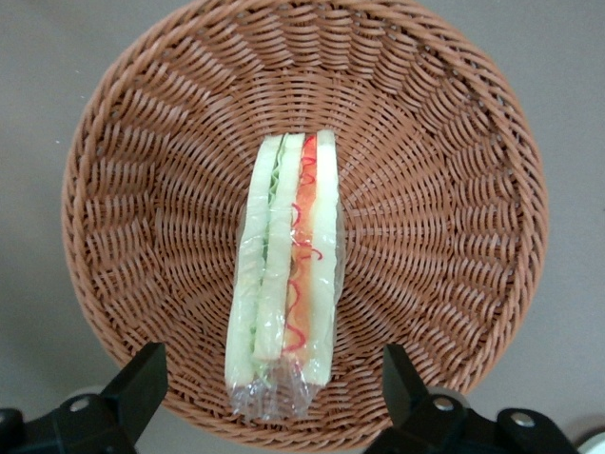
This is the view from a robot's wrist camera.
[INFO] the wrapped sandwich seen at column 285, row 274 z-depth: 17.8 centimetres
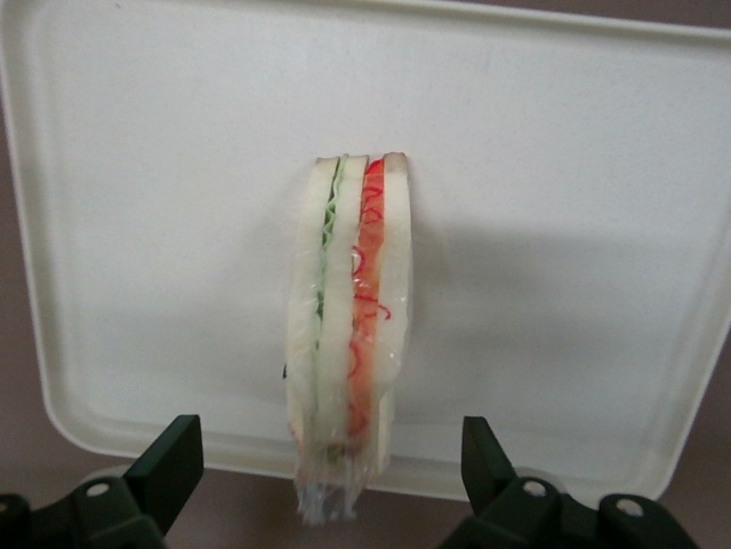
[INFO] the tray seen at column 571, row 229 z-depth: 22.9 centimetres
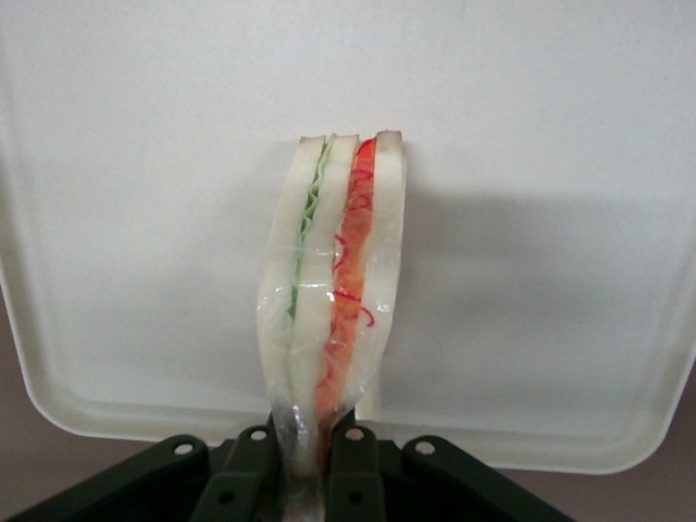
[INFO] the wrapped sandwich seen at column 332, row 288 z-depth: 14.0 centimetres
